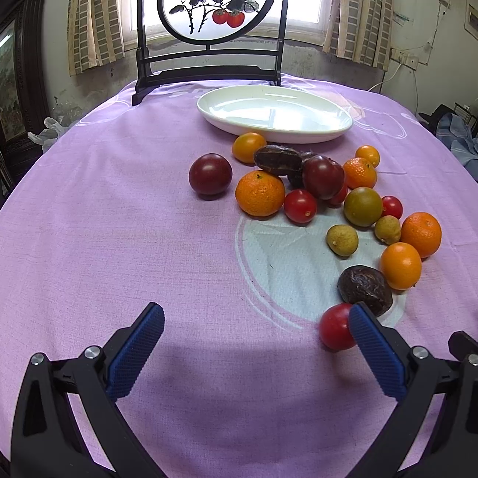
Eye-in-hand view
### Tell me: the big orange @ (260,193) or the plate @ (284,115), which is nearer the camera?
The big orange

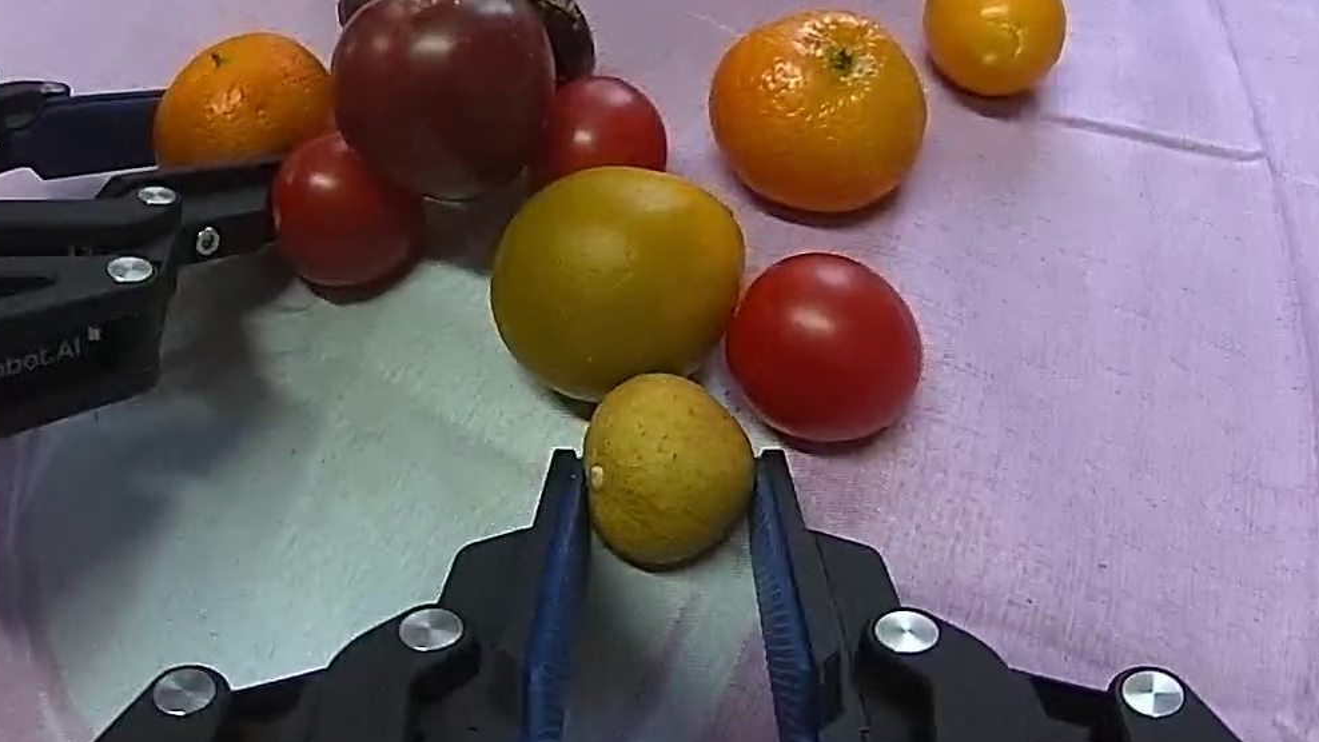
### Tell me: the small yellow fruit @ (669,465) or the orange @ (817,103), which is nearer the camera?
The small yellow fruit

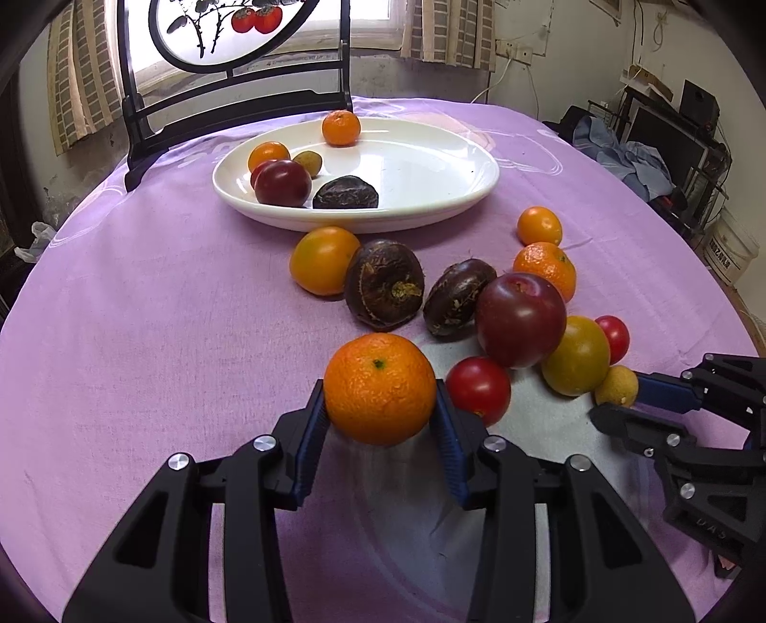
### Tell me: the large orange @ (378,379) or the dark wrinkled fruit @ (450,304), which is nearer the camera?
The large orange

